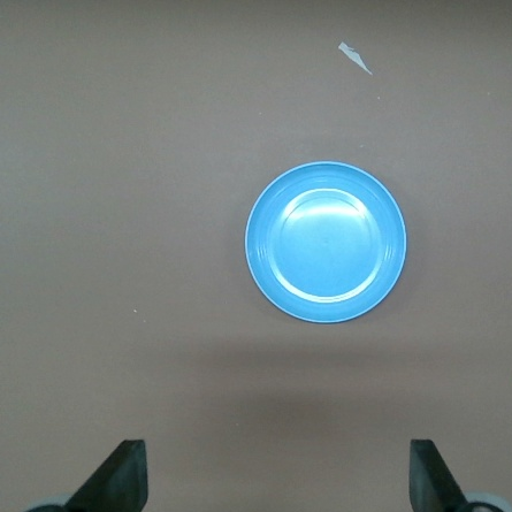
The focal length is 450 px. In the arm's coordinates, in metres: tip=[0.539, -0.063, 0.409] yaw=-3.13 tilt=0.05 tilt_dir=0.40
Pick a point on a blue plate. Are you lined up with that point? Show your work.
Blue plate: at (326, 242)
Going straight down, the gripper lands at: (314, 296)
Gap right in the image: about 0.016 m
Gap up in the image: about 0.068 m
Image right, in the arm's axes = (cos(yaw), sin(yaw)) = (cos(-3.13), sin(-3.13)) = (-1.000, -0.012)
Image up, in the arm's axes = (-sin(yaw), cos(yaw)) = (0.012, -1.000)
Move = gap right * image right + gap up * image up = 0.016 * (-1.000, -0.012) + 0.068 * (0.012, -1.000) = (-0.015, -0.068) m
Goal = tip + move = (0.539, -0.063) + (-0.015, -0.068) = (0.524, -0.131) m
Length of the move = sqrt((-0.015)^2 + (-0.068)^2) = 0.070 m
Lined up (within 0.02 m)? 0.070 >= 0.02, so no
